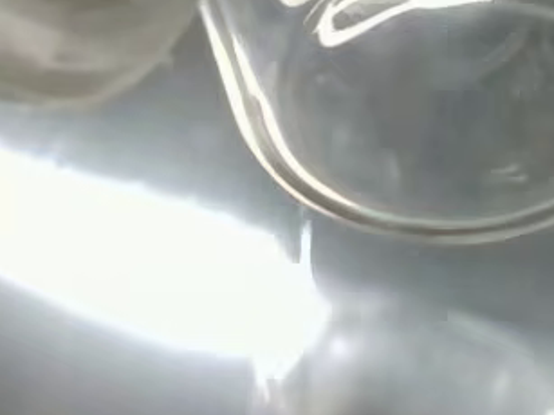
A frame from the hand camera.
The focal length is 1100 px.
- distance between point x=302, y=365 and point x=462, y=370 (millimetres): 36
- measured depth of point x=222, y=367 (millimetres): 250
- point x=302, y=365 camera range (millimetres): 250
